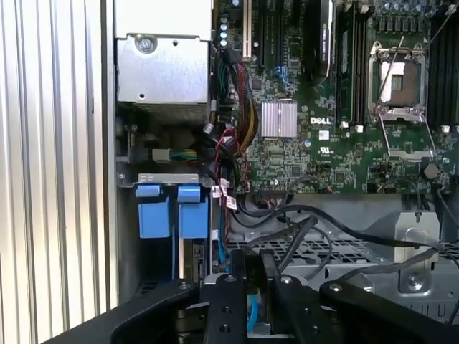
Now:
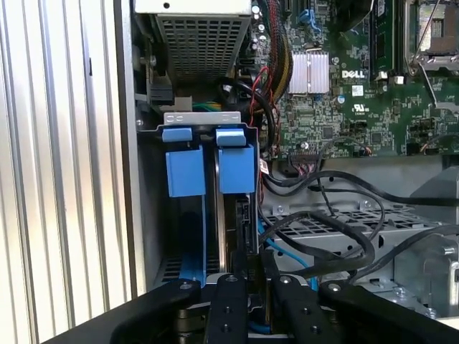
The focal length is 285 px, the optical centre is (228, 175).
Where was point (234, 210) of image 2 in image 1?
[191, 250]
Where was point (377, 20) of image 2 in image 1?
[342, 75]
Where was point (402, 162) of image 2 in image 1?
[364, 198]
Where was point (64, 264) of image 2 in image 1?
[62, 274]
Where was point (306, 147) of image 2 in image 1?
[276, 183]
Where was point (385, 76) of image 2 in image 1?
[346, 125]
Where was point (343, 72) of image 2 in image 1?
[312, 118]
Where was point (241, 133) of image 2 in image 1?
[198, 191]
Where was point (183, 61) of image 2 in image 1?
[164, 118]
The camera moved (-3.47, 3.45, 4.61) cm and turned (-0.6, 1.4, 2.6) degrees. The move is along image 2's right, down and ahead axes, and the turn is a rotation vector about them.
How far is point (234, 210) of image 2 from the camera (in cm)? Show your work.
Same point in image 1: (191, 250)
Lens distortion: small
Without the rotation = (191, 250) rotated by (0.6, -1.4, -2.6) degrees = (187, 249)
Disparity in x = 187 - 234 = -47 px
Pixels from centre = 187 - 228 = -41 px
Depth = (focal length · move right - pixels from centre · move ahead) / disparity = (285 · (-3.47) - (-41) · 4.61) / (-47) = (-988.95 - (-189.01)) / (-47) = -799.94 / (-47) = 17.0 cm
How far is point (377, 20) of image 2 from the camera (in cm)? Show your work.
Same point in image 1: (342, 75)
Lens distortion: small
Without the rotation = (342, 75) rotated by (0.6, -1.4, -2.6) degrees = (330, 68)
Disparity in y = 68 - 20 = 48 px
Pixels from centre = 68 - 175 = -107 px
Depth = (focal length · move down - pixels from centre · move ahead) / disparity = (285 · 3.45 - (-107) · 4.61) / 48 = (983.25 - (-493.27)) / 48 = 1476.52 / 48 = 30.8 cm
